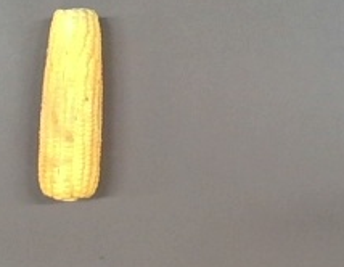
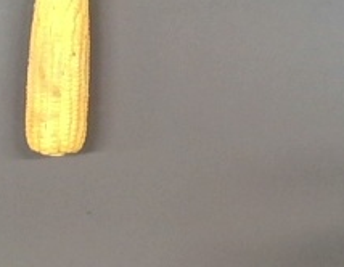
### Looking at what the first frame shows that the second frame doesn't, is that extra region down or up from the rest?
Up.

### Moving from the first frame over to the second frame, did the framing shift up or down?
Down.

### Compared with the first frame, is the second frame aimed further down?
Yes.

